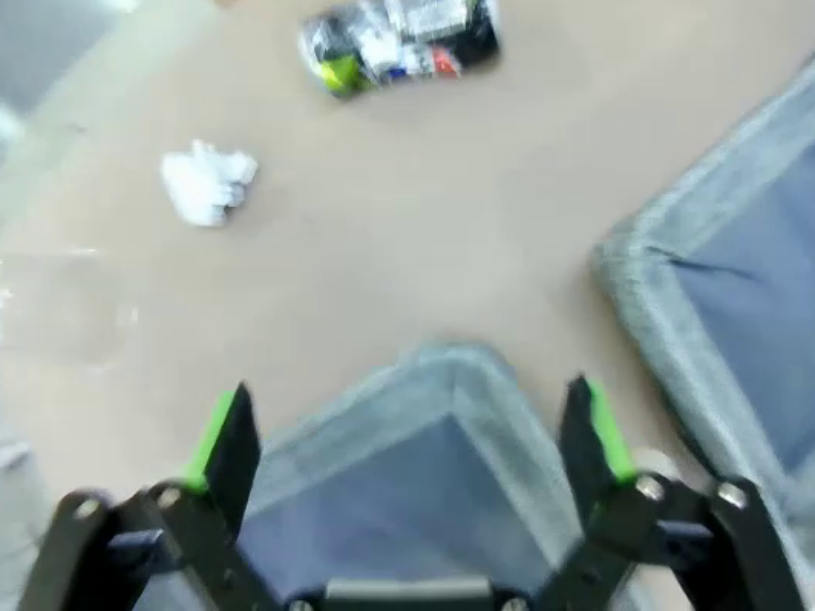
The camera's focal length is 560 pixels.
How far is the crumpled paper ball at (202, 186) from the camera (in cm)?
36.2
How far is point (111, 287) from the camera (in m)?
0.374
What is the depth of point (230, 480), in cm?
11.0
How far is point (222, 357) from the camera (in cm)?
34.6
